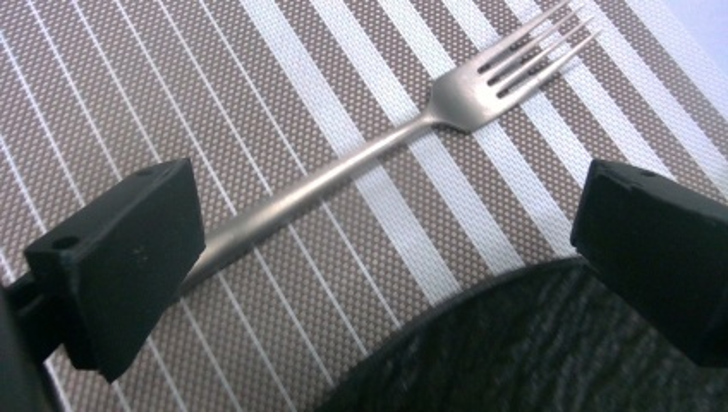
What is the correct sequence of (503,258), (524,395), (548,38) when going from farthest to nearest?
1. (548,38)
2. (503,258)
3. (524,395)

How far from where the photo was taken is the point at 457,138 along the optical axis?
0.130m

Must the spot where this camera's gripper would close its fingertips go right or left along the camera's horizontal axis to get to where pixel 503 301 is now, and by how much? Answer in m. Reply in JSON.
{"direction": "right", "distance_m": 0.031}

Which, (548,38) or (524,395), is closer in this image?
(524,395)

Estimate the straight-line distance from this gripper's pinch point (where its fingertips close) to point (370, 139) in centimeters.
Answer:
2.6

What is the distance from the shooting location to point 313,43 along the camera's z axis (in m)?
0.134

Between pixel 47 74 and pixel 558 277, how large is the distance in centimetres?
17.0

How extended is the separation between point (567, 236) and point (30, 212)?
0.170 meters

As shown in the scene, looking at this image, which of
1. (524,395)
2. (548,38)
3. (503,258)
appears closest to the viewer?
(524,395)

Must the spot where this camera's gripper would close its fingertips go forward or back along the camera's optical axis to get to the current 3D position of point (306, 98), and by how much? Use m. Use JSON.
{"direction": "forward", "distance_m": 0.021}

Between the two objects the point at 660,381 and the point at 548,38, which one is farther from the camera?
the point at 548,38

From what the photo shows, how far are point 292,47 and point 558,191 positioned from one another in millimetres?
107

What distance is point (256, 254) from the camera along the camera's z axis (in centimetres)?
11.4

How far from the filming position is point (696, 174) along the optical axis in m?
0.135

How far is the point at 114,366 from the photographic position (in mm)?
62

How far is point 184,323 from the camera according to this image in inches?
4.26

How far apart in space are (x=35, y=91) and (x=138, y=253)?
0.099 m

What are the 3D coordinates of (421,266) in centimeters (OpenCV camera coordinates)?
(1.8, 1.9, 11.8)

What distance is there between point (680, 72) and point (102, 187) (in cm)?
21.4

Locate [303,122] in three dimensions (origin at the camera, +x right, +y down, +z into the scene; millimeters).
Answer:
(-21, -28, 127)

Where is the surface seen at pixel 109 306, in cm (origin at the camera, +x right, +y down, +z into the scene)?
(-4.1, 1.6, 6.0)

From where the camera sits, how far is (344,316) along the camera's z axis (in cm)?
11.3

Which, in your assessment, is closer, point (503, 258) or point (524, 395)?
point (524, 395)

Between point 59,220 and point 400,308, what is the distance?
107 mm

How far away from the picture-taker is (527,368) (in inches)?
3.85

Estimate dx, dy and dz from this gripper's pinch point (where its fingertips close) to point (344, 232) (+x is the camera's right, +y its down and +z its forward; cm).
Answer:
(-1.1, 1.3, 1.1)

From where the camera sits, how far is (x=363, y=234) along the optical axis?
0.119m
